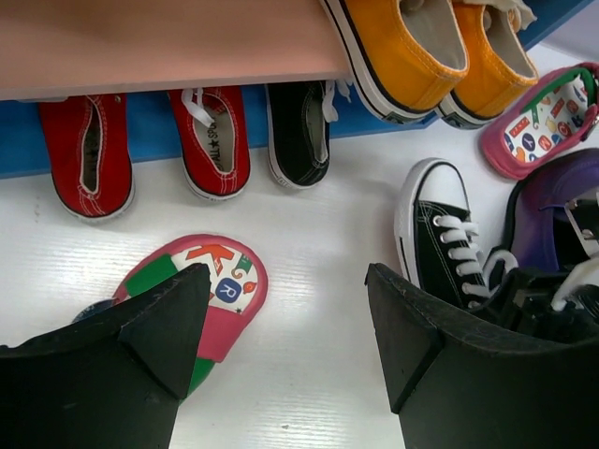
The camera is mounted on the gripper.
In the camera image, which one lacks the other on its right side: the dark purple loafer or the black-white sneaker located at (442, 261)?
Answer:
the dark purple loafer
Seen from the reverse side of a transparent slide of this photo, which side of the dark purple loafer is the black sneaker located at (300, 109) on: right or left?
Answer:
right
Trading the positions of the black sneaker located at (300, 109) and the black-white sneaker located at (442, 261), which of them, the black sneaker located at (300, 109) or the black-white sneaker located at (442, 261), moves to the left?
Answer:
the black-white sneaker
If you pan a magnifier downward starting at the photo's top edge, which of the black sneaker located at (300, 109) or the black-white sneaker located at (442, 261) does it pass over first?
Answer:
the black sneaker
